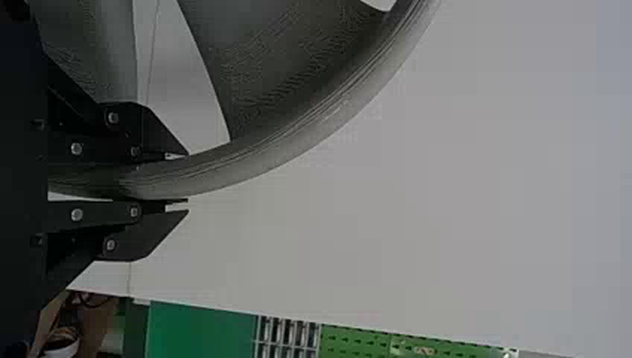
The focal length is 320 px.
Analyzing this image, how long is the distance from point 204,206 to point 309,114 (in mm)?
286

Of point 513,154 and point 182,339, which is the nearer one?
point 513,154

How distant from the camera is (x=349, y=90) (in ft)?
0.36

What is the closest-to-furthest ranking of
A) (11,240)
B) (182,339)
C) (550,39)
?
(11,240) → (550,39) → (182,339)

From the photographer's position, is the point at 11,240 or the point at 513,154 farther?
the point at 513,154

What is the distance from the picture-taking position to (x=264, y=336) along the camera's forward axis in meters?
1.08

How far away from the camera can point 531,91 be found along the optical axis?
345mm

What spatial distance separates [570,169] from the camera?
13.57 inches

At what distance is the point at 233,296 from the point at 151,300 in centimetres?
10.1

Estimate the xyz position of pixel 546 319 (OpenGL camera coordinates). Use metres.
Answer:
(0.251, -0.152, -0.350)

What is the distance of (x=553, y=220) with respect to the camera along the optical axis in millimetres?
347

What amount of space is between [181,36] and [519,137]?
0.39 meters

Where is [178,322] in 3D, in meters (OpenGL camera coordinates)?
(-0.193, -0.195, -0.442)

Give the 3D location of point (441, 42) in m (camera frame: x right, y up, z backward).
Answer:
(0.135, 0.152, -0.348)

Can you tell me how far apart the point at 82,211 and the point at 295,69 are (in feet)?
0.30

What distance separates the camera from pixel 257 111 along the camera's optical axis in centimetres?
13.4

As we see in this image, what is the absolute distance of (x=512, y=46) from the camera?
1.131 feet

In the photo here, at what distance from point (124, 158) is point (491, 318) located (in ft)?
1.27

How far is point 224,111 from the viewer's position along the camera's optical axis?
0.452ft

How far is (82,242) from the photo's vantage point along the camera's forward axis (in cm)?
10.5

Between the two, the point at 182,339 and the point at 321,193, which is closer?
the point at 321,193

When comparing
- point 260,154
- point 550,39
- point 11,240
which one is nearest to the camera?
point 11,240

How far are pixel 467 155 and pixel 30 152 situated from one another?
1.178ft
